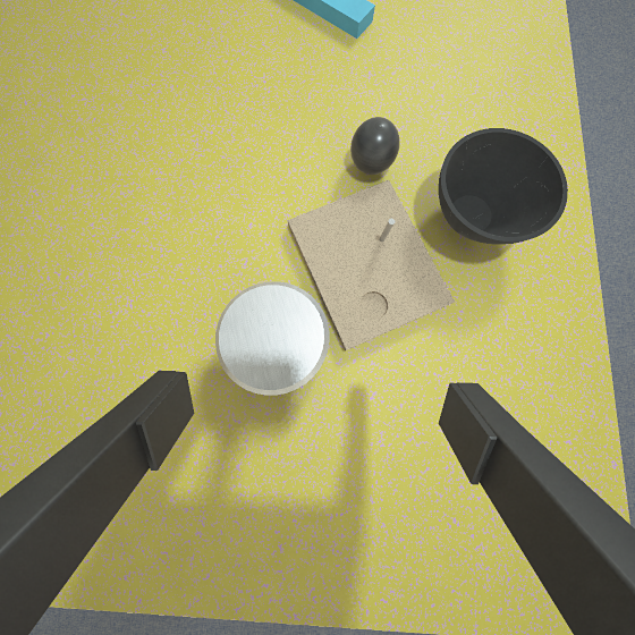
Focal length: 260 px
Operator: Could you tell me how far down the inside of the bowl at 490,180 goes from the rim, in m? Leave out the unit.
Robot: 0.043
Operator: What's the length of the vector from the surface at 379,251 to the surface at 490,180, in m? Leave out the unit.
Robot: 0.121
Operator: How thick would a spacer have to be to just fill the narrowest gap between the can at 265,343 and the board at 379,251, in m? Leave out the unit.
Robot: 0.006
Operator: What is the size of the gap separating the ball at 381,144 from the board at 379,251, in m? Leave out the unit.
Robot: 0.008
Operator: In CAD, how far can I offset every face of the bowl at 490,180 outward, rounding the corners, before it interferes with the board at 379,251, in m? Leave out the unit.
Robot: 0.024
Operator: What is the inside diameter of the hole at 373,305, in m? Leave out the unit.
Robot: 0.024
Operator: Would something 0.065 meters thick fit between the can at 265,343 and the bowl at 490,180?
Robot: Yes
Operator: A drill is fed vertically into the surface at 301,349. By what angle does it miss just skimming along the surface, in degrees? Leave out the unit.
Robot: 90
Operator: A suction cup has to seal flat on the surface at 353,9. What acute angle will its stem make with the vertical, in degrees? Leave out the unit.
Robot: 0
